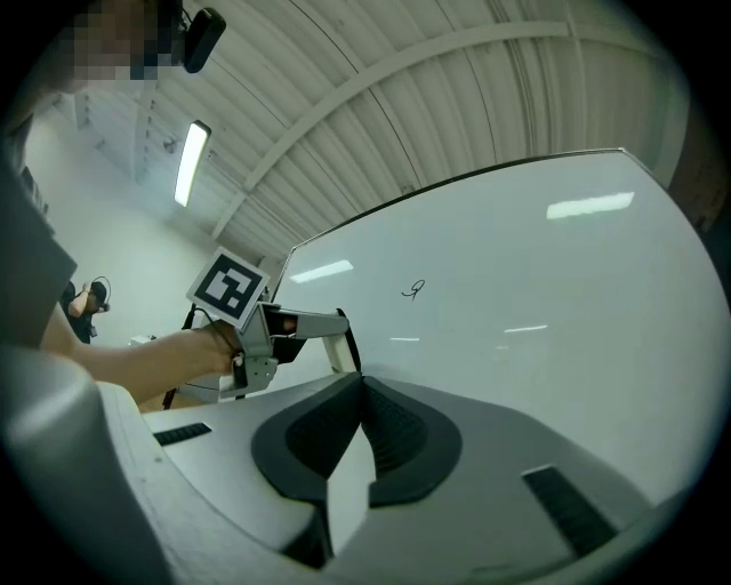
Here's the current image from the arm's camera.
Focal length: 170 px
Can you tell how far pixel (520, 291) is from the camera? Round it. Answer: ~18 centimetres.
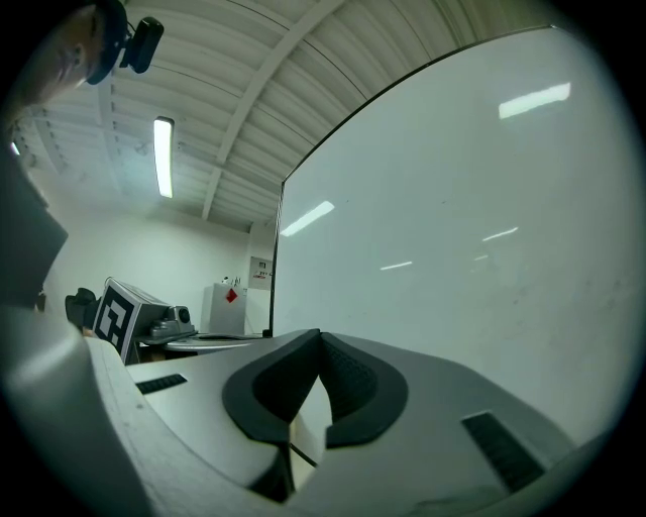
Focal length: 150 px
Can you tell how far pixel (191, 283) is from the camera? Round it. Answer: ~182 centimetres.
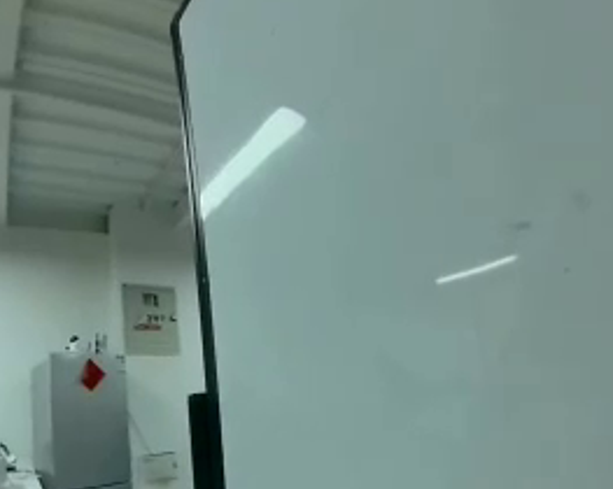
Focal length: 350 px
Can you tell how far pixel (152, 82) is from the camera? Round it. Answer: ~175 centimetres.
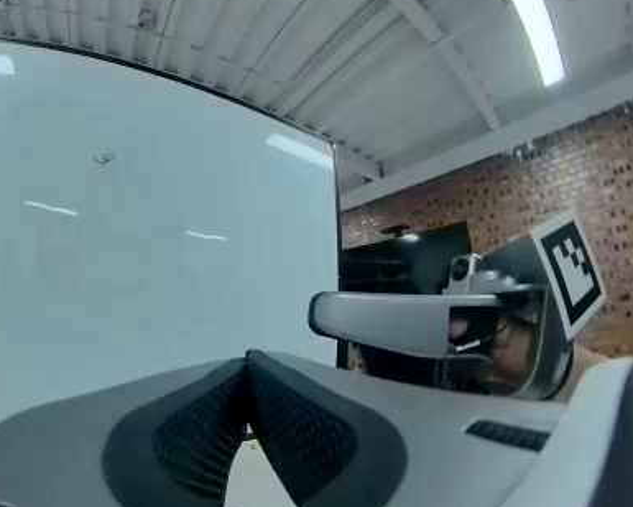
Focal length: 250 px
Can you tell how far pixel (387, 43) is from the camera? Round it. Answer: ~141 centimetres.
